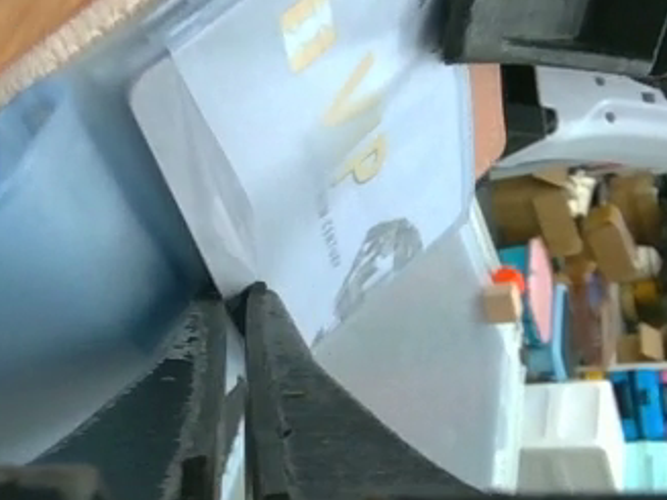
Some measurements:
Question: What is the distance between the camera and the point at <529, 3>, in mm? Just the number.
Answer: 157

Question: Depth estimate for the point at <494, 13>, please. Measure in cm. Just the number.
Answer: 14.1

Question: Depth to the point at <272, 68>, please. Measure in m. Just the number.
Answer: 0.115

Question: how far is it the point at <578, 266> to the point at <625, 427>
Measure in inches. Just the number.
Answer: 31.3

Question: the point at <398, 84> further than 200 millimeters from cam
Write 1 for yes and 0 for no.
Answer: 0

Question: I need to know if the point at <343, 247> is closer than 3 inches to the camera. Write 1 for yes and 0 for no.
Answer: 0

